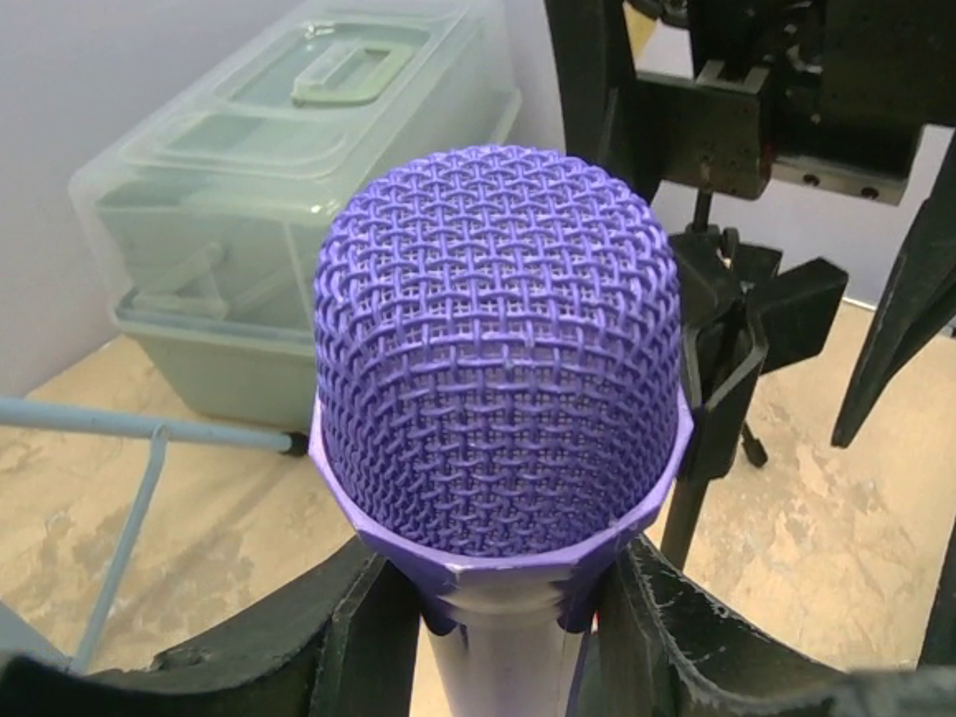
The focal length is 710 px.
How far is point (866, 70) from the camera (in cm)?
19.2
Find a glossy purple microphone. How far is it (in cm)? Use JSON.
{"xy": [502, 420], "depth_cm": 7.7}
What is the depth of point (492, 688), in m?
0.13
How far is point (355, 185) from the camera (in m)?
0.44
